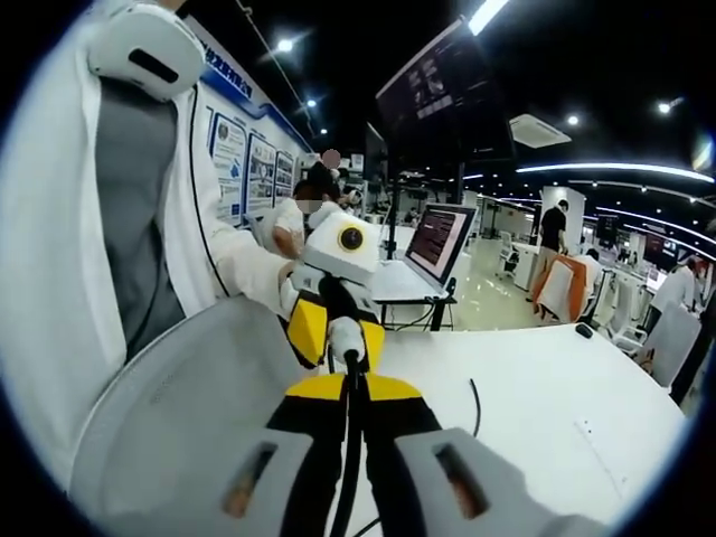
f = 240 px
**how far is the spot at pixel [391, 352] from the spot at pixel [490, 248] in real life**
518.0cm

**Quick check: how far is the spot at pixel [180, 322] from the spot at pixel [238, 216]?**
252.0cm

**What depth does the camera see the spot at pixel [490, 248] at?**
478.3cm

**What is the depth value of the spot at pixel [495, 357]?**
55.2cm

